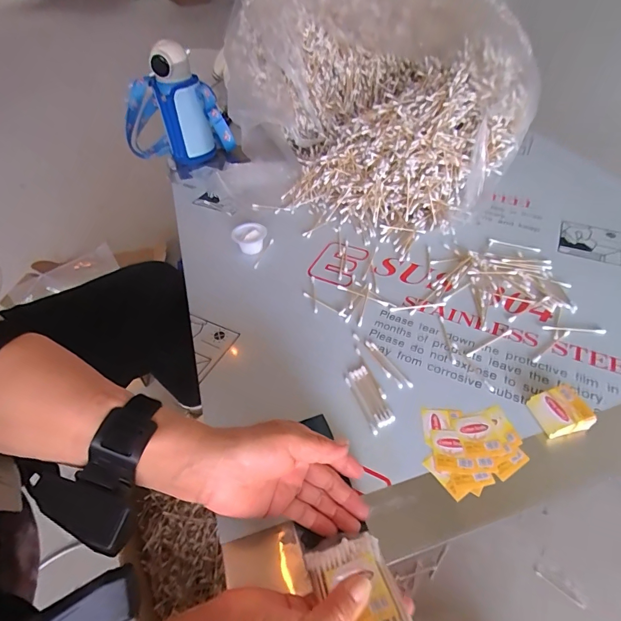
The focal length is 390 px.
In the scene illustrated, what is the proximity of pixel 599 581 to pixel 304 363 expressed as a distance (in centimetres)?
68.5

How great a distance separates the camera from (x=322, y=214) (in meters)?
0.677

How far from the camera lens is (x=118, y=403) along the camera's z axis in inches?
11.27

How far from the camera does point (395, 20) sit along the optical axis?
69.6cm

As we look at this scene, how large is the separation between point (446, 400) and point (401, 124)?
41.6 centimetres

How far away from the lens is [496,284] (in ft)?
1.765

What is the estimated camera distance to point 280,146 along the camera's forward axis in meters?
0.799

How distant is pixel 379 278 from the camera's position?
1.848 ft

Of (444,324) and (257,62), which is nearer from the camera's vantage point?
(444,324)

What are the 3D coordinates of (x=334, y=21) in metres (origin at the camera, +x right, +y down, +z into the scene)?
(0.046, -0.556, 0.749)

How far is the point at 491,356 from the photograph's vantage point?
0.460 metres

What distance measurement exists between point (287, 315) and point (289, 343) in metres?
0.047

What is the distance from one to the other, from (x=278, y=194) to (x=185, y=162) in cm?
25.5

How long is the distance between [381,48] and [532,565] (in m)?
0.998

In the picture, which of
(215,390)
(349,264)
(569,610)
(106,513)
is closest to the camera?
(106,513)

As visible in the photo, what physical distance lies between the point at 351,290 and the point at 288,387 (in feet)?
0.561

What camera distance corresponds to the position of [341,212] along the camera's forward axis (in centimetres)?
66.5

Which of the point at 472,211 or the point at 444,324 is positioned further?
the point at 472,211

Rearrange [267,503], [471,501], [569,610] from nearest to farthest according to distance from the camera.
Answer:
[267,503] < [471,501] < [569,610]

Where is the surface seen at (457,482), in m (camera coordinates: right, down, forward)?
(0.137, 0.161, 0.363)

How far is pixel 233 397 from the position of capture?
1.445ft

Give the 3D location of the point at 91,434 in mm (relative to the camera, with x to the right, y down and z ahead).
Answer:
(-155, 87, 275)

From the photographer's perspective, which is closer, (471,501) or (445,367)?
(471,501)
